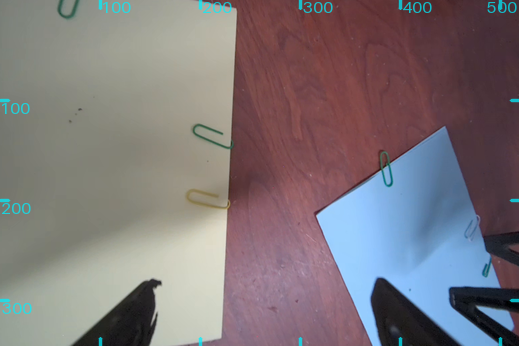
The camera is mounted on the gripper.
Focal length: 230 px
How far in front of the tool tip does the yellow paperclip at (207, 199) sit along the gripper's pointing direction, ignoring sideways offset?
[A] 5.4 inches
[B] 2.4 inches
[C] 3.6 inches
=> B
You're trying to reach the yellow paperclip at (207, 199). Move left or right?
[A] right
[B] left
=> B
